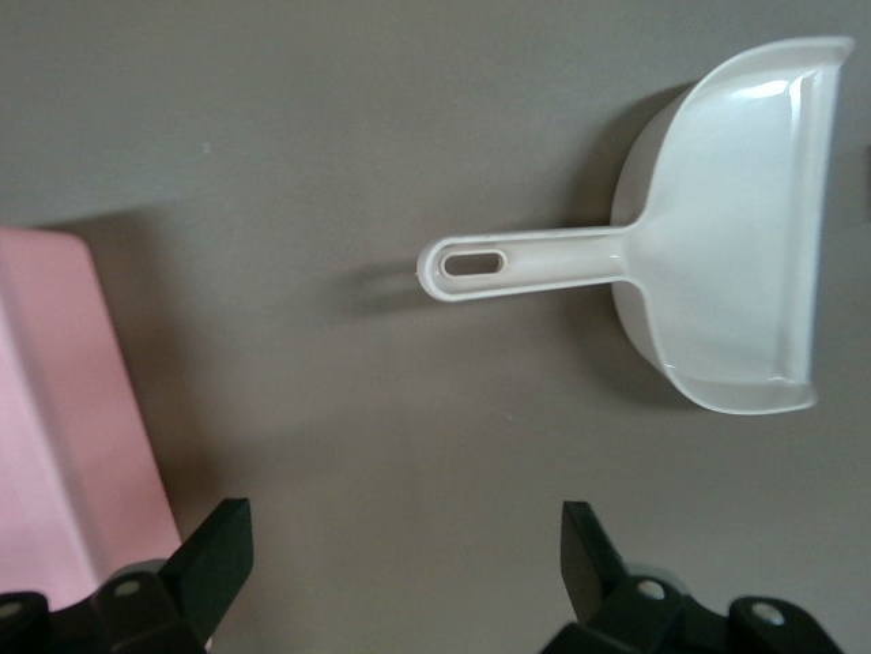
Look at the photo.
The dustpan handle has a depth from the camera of 0.265 metres.
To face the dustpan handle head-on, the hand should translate 0.051 metres right and 0.088 metres up.
